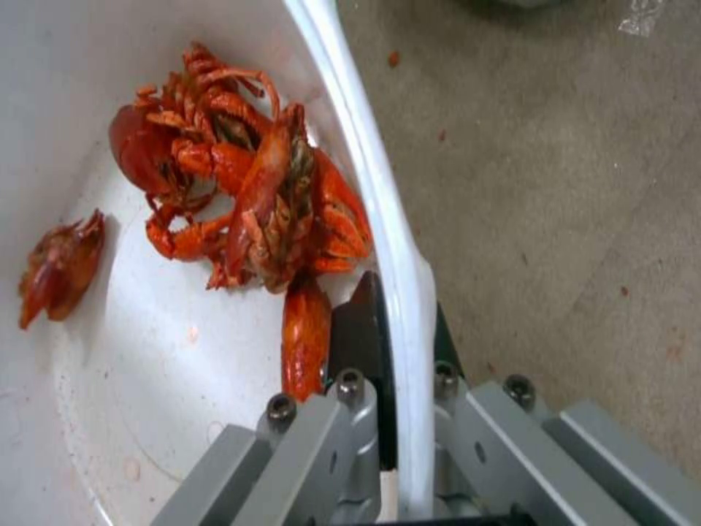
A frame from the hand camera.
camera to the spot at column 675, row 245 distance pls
The depth is 22.3in.
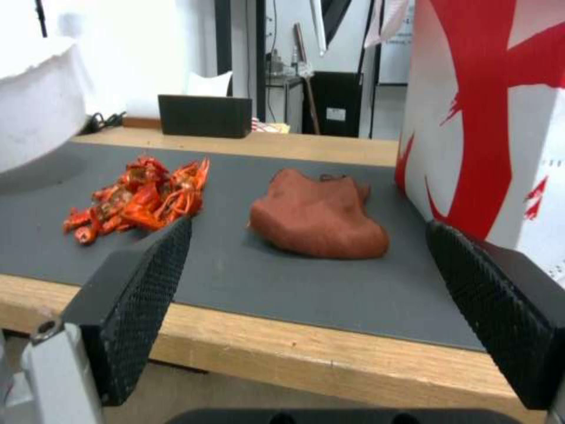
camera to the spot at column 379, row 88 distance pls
The depth is 99.8in.
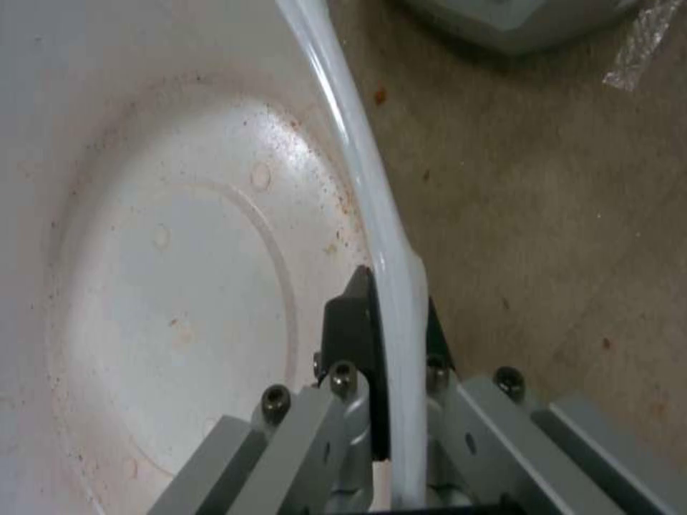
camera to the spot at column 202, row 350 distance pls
The depth is 7.7in.
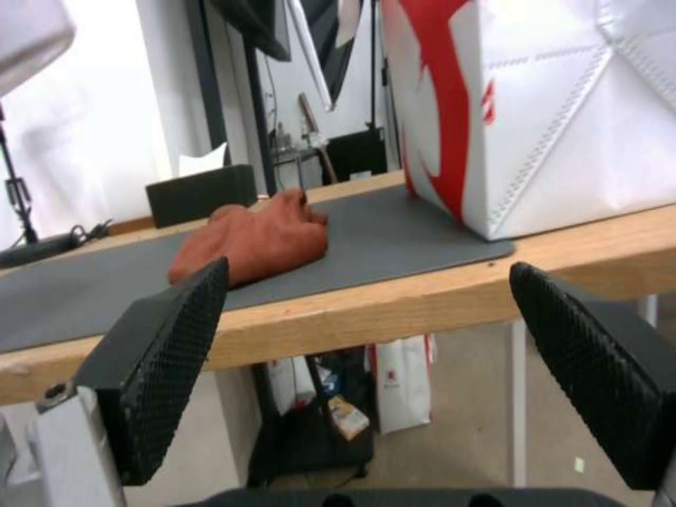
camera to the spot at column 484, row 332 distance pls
The depth is 68.4in.
